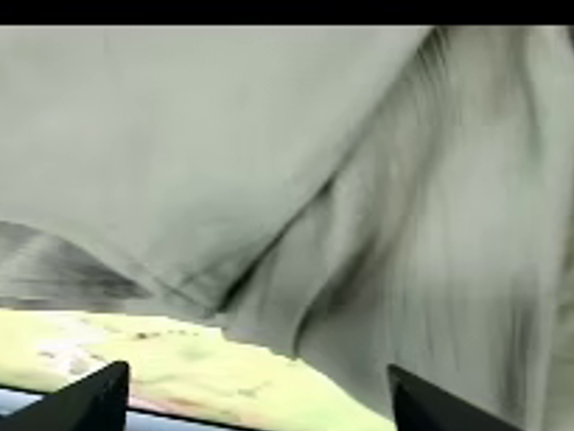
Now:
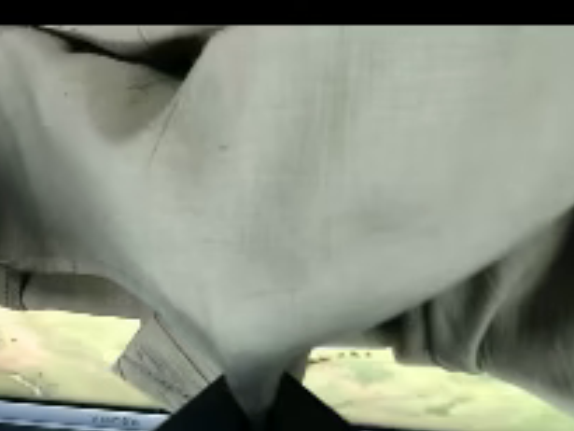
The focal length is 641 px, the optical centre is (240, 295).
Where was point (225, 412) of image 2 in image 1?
on the gripper
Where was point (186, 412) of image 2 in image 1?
on the gripper
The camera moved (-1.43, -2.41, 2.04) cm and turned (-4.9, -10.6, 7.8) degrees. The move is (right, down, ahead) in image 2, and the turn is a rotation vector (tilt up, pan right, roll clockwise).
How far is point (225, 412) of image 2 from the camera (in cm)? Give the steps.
Match in image 1: it moves with the camera, so can't triangulate
Estimated depth ≈ 12.9 cm
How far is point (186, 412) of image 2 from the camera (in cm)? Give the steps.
Match in image 1: it moves with the camera, so can't triangulate
Estimated depth ≈ 12.8 cm
